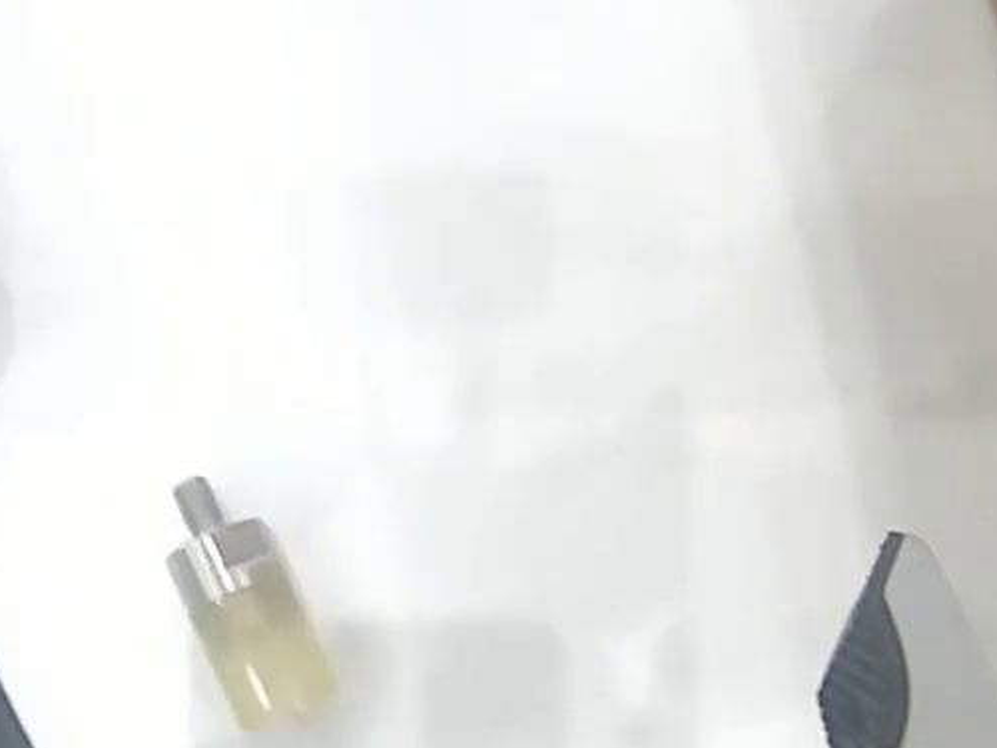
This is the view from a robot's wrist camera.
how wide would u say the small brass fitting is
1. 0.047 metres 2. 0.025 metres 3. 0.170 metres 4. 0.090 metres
2.
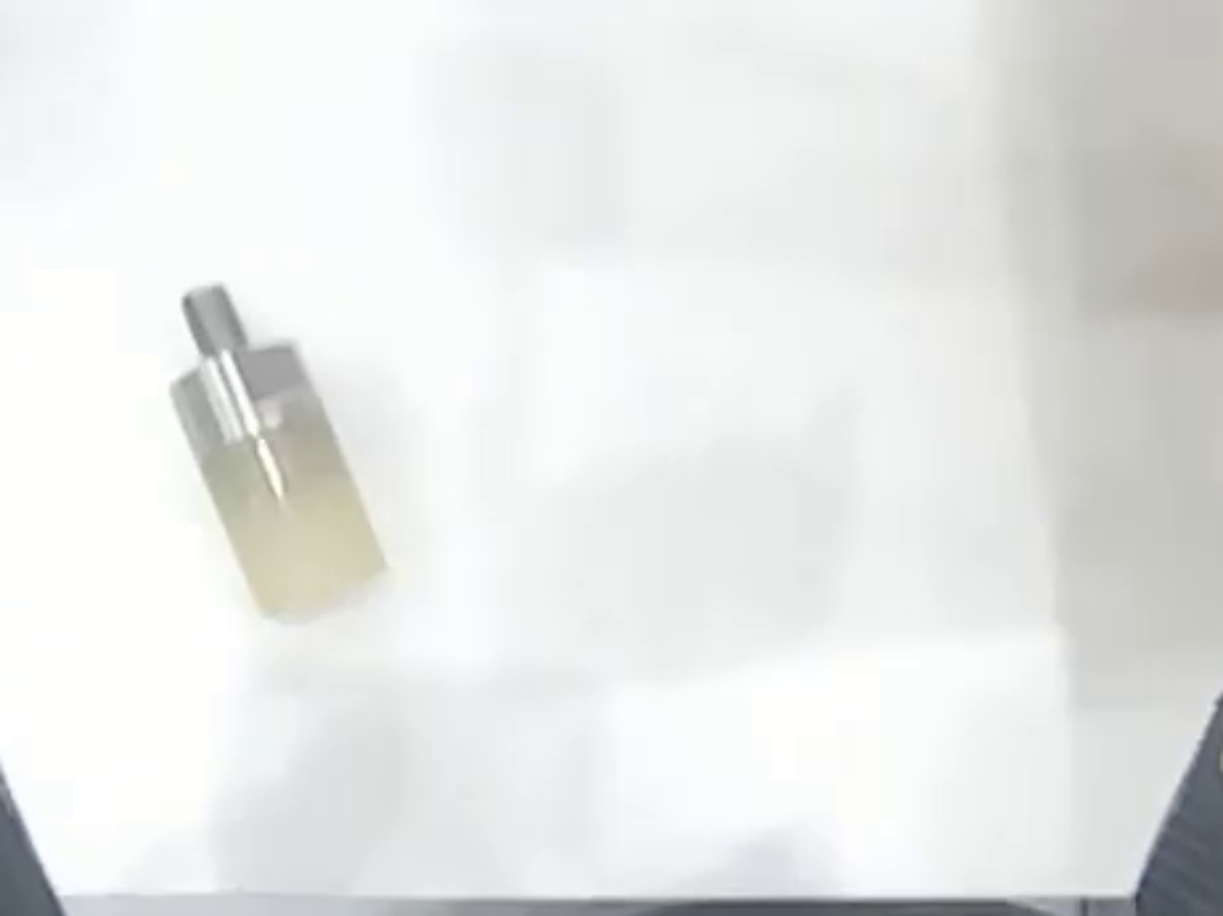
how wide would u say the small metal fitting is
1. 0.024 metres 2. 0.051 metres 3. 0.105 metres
1.
